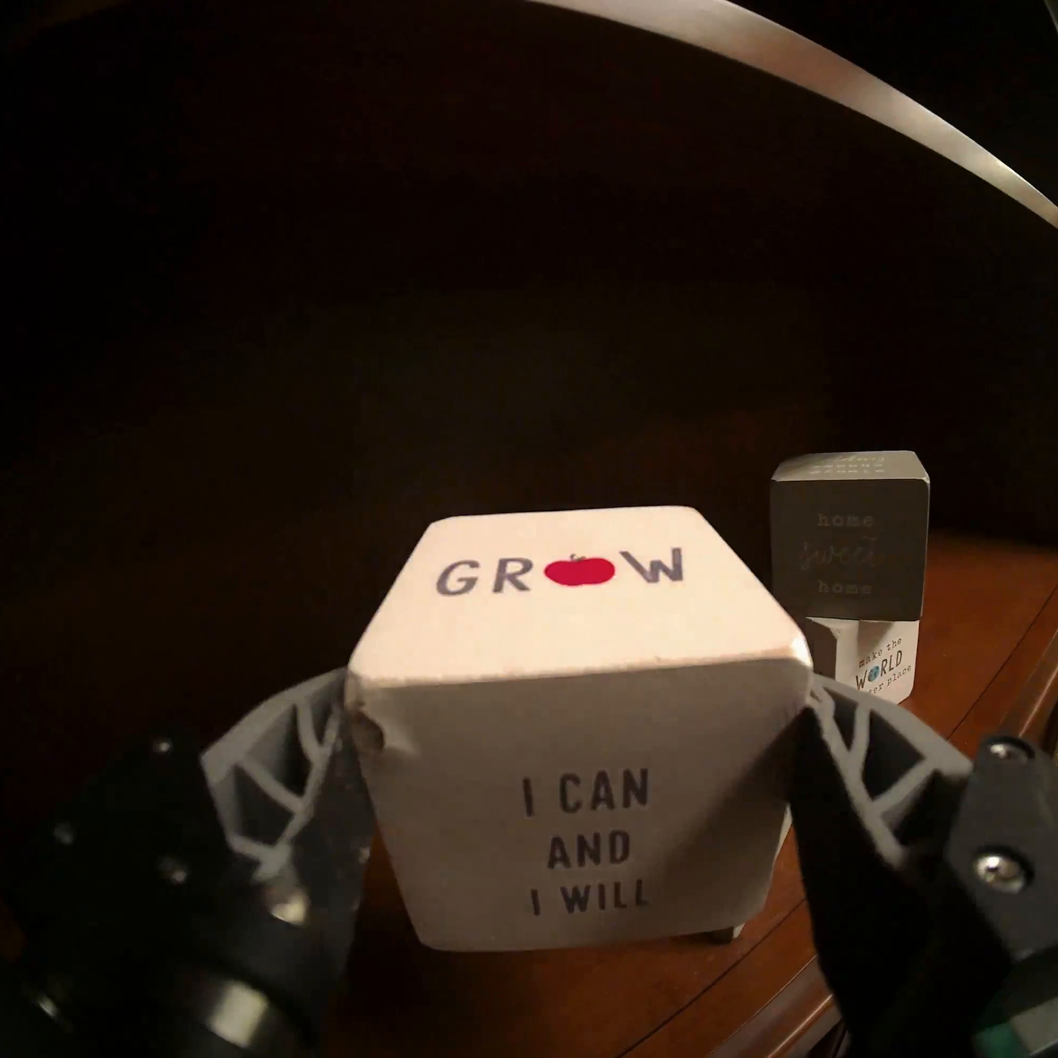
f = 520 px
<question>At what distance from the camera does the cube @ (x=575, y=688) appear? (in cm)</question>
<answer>approx. 8.4 cm</answer>
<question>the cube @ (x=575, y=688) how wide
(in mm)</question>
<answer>approx. 77 mm</answer>
